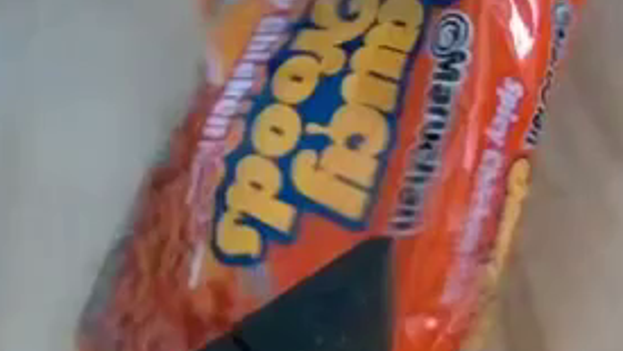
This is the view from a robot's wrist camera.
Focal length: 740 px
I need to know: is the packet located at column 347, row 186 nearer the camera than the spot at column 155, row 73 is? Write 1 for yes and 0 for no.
1
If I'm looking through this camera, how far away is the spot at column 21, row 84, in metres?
The depth is 0.34 metres.
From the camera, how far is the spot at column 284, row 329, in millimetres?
I'd say 77 millimetres.
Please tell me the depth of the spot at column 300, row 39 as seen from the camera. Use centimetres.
Estimated at 18 centimetres.
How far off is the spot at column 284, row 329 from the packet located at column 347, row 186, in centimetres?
I get 9 centimetres.
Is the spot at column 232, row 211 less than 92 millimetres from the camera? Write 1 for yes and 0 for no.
0
